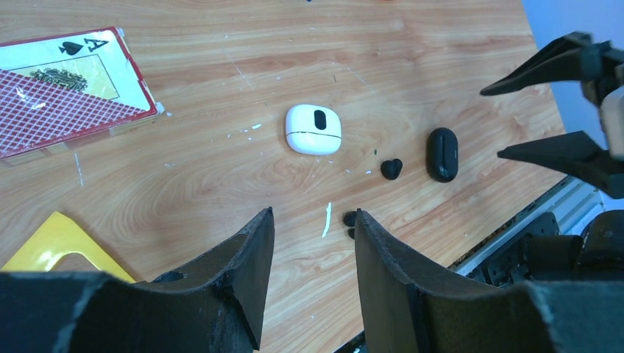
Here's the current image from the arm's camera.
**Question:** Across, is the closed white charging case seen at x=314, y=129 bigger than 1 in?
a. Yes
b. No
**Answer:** a. Yes

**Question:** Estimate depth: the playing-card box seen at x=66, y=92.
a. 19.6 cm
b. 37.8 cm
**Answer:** a. 19.6 cm

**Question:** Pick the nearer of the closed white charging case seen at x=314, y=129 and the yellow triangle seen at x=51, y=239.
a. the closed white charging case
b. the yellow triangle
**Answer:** b. the yellow triangle

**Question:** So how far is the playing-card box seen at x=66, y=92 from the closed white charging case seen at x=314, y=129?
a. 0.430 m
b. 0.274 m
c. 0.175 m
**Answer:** c. 0.175 m

